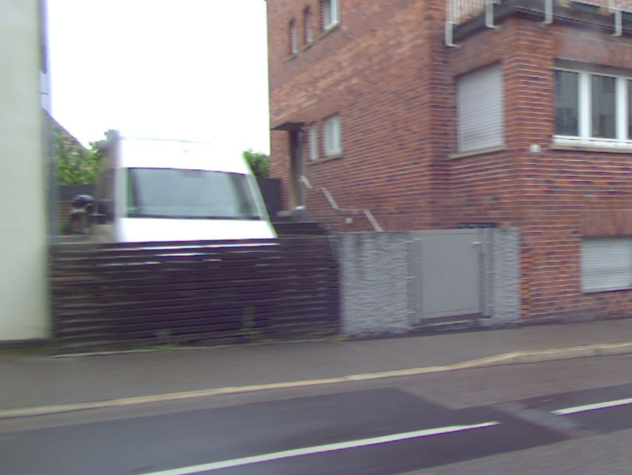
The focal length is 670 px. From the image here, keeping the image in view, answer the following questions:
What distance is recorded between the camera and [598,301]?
10502mm

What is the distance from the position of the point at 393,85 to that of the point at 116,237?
621 cm

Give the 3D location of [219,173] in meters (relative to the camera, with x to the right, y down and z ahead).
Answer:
(-1.35, -0.89, 10.10)

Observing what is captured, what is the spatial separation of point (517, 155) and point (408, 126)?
278cm

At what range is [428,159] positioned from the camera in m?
11.6

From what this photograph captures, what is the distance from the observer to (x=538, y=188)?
9950mm

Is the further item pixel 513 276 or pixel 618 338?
pixel 513 276

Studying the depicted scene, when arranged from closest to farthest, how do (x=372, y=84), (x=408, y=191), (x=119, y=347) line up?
(x=119, y=347) → (x=408, y=191) → (x=372, y=84)

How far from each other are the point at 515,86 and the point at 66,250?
635 cm

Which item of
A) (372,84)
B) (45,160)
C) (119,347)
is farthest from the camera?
(372,84)

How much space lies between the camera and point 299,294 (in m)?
8.71

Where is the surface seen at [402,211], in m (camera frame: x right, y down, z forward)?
(1.63, -0.47, 12.53)

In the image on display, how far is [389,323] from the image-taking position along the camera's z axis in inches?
358

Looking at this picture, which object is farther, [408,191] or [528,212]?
[408,191]

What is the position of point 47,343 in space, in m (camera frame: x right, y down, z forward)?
(-2.75, 1.06, 7.72)

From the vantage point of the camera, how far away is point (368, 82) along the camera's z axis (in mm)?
13665

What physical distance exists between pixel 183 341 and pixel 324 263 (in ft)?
6.23

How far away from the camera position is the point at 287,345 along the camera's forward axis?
839 cm

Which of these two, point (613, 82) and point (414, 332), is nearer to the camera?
point (414, 332)

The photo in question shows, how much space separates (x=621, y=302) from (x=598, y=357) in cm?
287

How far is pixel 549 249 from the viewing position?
394 inches

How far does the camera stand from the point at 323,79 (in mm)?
16132

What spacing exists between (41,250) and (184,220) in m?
1.57
